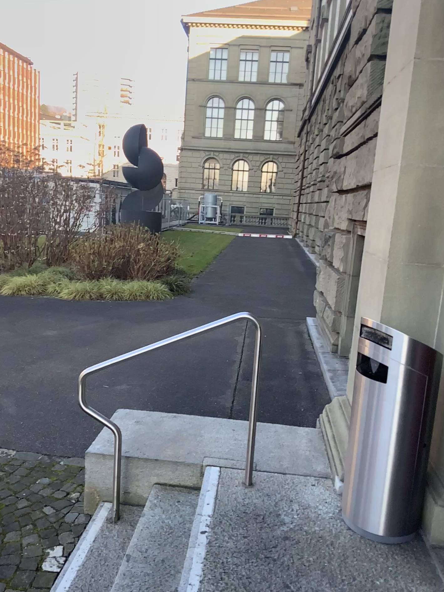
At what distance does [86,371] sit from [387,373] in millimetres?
1535

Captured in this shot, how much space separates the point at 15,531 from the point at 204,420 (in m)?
1.35

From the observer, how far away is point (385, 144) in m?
2.71

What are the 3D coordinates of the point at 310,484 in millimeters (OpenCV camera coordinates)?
(500, 1069, 2854)

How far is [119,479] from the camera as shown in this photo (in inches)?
119

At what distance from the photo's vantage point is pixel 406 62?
2531 mm

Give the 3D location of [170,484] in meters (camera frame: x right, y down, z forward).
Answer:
(-0.31, 1.13, 3.02)

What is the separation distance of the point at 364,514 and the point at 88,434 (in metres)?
2.47

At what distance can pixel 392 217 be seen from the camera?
2632 mm

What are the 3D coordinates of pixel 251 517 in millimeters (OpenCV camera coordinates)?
(146, 1107, 2514)

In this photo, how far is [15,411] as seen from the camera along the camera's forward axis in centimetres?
445

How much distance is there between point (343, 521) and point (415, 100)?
7.05 feet

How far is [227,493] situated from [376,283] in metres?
1.41

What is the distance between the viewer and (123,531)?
2746 mm

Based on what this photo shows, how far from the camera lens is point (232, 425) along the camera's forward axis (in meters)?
3.55

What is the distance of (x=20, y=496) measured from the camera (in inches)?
126

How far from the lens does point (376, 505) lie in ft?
7.73

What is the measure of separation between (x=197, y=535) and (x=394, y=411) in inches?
42.2
